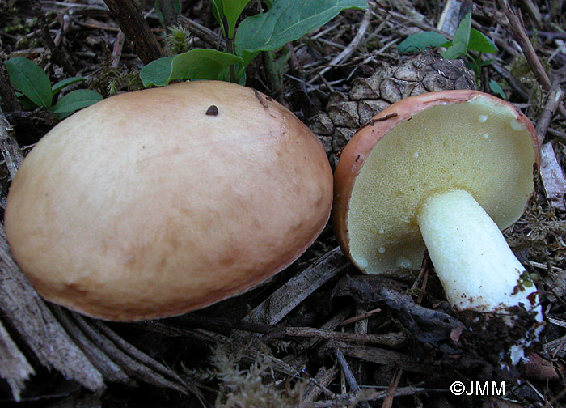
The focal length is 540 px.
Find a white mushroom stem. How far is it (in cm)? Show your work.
Location: (473, 255)
Edge pixels: (429, 198), (541, 320)
Size in the image = √((541 − 429)² + (320 − 198)²) = 166 px
Physical size ≈ 4.7 cm
Depth = focal length × physical size ÷ size in the image = 540 × 4.7 ÷ 166 = 15.3 cm
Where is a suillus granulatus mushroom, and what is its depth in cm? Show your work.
Location: (167, 200)
Edge pixels: (10, 239), (327, 161)
Size in the image = √((327 − 10)² + (239 − 161)²) = 326 px
Physical size ≈ 8.0 cm
Depth = focal length × physical size ÷ size in the image = 540 × 8.0 ÷ 326 = 13.3 cm
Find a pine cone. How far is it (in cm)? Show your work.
Location: (384, 96)
Edge pixels: (313, 130), (462, 61)
Size in the image = √((462 − 313)² + (130 − 61)²) = 164 px
Physical size ≈ 6.1 cm
Depth = focal length × physical size ÷ size in the image = 540 × 6.1 ÷ 164 = 20.1 cm
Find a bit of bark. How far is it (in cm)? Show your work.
Location: (298, 288)
Edge pixels: (243, 320), (343, 255)
Size in the image = √((343 − 243)² + (320 − 255)²) = 119 px
Physical size ≈ 3.9 cm
Depth = focal length × physical size ÷ size in the image = 540 × 3.9 ÷ 119 = 17.7 cm
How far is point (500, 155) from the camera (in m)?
0.169
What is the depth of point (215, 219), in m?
0.130
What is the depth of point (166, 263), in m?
0.128
